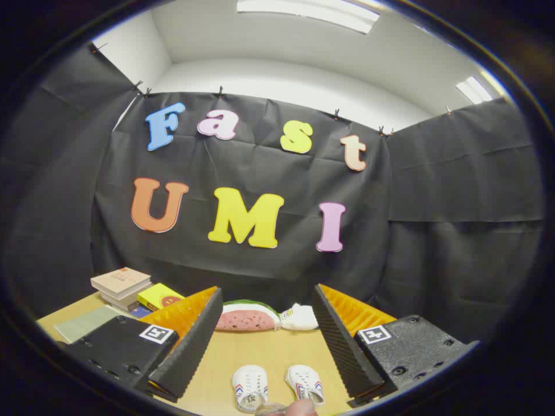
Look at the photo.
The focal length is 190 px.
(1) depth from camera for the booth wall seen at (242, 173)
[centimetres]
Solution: 97.8 cm.
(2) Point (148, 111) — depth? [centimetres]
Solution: 91.4 cm.
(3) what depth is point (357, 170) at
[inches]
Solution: 44.5 in.
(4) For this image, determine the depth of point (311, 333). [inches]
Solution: 23.1 in.
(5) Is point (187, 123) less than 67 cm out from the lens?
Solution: No.
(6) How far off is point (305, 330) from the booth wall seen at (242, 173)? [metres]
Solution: 0.937 m.
